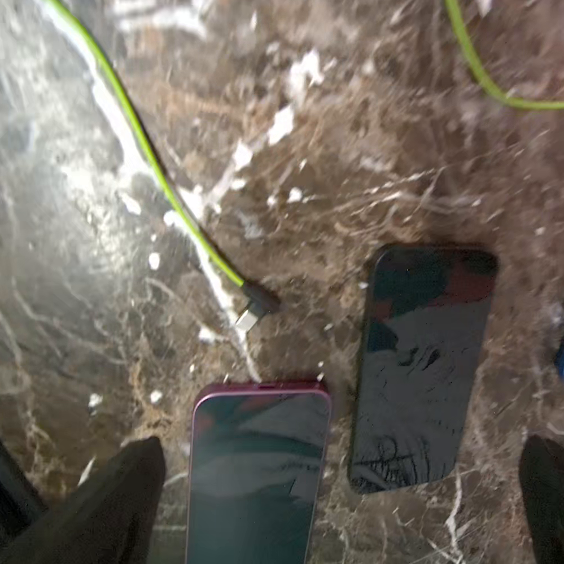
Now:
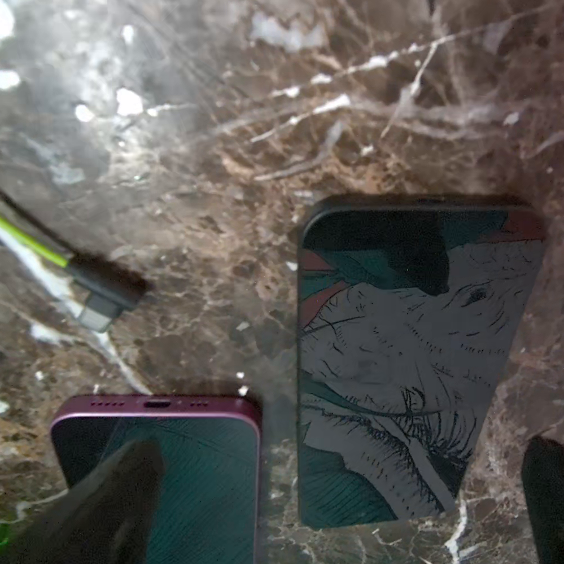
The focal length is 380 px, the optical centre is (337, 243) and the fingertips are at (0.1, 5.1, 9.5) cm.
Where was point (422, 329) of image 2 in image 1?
[433, 328]
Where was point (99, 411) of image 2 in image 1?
[231, 391]
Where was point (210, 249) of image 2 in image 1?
[319, 275]
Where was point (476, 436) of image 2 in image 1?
[465, 411]
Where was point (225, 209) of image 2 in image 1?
[331, 251]
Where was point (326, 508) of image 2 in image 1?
[362, 489]
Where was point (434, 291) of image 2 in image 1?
[441, 303]
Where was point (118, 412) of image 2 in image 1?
[245, 391]
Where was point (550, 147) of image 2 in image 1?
[495, 217]
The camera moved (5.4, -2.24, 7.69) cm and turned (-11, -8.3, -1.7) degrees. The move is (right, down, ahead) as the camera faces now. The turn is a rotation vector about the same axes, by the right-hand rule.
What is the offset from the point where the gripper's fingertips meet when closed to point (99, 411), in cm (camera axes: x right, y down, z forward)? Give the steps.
Match in image 1: (231, 391)
Lens distortion: small
Corrected for the turn = (231, 391) rotated by (11, 8.3, 1.7) degrees = (289, 307)
Parallax in x = 289 − 99 = 190 px
Pixels from centre = 289 − 337 = -48 px
Depth = (focal length × move right − pixels from centre × move ahead) / parallax = (380 × 5.4 − (-48) × 7.69) / 190 = (2052 − (-369.12)) / 190 = 2421.12 / 190 = 12.7 cm
Right of the camera ≈ -8.0 cm
Down from the camera ≈ 5.2 cm
Offset = (right, down, depth) − fingertips = (-8.0, 5.2, 12.7) − (0.1, 5.1, 9.5) = (-8.1, 0.1, 3.2) cm
Between the fingers? no
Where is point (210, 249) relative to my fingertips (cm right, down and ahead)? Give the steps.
Match in image 1: (319, 275)
Lens distortion: small
Corrected for the turn = (319, 275) rotated by (11, 8.3, 1.7) degrees = (375, 202)
Parallax in x = 375 − 210 = 165 px
Pixels from centre = 375 − 337 = 38 px
Depth = (focal length × move right − pixels from centre × move ahead) / parallax = (380 × 5.4 − 38 × 7.69) / 165 = (2052 − 292.22) / 165 = 1759.78 / 165 = 10.7 cm
Right of the camera = (x − centre x) × depth / focal length = (210 − 337) × 10.7 / 380 = -3.6 cm
Down from the camera = (y − centre y) × depth / focal length = (249 − 243) × 10.7 / 380 = 0.2 cm
Offset = (right, down, depth) − fingertips = (-3.6, 0.2, 10.7) − (0.1, 5.1, 9.5) = (-3.7, -4.9, 1.2) cm
Between the fingers? no
